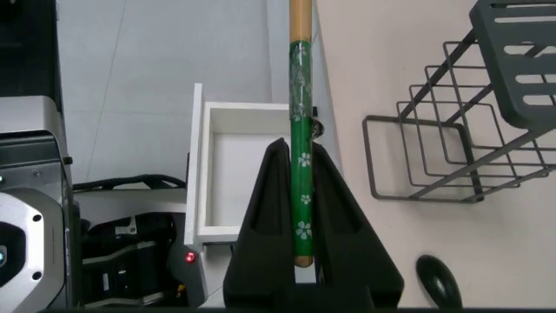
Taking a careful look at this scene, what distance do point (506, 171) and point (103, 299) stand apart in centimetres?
84.4

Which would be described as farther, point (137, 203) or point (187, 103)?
point (187, 103)

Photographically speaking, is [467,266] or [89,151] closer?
[467,266]

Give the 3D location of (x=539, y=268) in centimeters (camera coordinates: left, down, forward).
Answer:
(-31.6, 13.5, 34.0)

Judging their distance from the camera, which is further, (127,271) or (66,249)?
(127,271)

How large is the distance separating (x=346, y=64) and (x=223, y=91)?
0.881 metres

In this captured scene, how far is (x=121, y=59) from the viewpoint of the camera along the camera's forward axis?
127.1cm

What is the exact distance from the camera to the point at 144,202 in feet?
2.617

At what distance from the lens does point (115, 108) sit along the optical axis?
1.180m

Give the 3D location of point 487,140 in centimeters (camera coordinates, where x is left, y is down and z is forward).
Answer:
(-30.1, -2.2, 40.2)

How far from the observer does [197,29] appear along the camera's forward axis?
1.333 m

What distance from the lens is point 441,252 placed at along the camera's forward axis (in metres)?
0.325

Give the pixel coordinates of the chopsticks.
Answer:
(301, 130)

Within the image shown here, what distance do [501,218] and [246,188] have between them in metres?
0.512

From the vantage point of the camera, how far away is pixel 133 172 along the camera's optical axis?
1086 mm

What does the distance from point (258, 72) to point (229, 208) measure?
75.2 cm

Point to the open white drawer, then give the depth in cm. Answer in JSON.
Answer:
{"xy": [234, 177], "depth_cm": 73.1}

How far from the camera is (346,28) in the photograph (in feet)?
1.456

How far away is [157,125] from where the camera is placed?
115.6cm
